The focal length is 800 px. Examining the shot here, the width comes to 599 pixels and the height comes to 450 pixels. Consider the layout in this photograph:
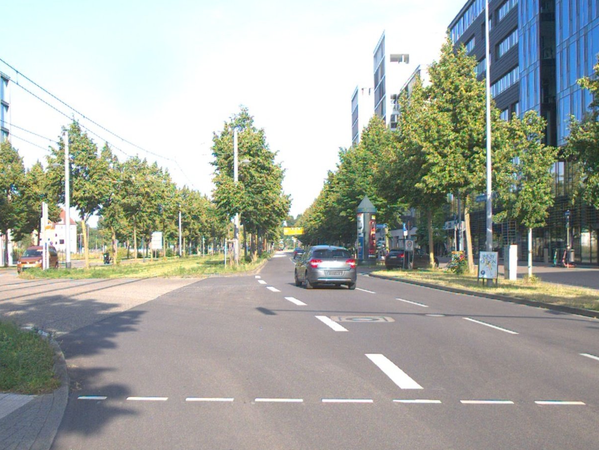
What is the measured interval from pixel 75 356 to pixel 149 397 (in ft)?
10.2

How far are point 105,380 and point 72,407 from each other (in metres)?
1.52

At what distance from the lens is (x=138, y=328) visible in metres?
14.5

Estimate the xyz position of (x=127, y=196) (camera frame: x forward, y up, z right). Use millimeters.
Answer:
(77190, 2654, -16671)

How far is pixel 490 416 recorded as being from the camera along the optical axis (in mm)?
7234

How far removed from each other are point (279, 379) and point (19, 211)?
7308 cm

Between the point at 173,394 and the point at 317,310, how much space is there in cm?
1095

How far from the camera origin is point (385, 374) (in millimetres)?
9390

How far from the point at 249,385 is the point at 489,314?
10.7m

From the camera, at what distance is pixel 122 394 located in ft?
27.0

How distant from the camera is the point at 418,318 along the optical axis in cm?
1725

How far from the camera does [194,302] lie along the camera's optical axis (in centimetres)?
2118

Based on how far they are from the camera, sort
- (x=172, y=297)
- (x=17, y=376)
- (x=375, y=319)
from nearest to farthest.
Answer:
(x=17, y=376) → (x=375, y=319) → (x=172, y=297)

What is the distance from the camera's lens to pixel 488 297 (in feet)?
79.4

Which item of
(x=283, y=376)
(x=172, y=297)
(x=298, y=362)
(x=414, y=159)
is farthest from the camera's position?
(x=414, y=159)

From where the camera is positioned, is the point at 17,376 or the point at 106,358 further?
the point at 106,358

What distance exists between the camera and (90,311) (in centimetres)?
1817

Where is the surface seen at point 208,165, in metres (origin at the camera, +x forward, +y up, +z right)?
(59.25, 4.25, -6.77)

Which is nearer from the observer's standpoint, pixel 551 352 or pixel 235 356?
pixel 235 356

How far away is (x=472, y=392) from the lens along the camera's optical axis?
842 cm

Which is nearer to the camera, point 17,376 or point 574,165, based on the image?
point 17,376

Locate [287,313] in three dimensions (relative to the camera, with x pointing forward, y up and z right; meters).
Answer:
(17.97, -1.89, -0.27)

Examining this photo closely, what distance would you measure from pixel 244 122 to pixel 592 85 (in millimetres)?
39785
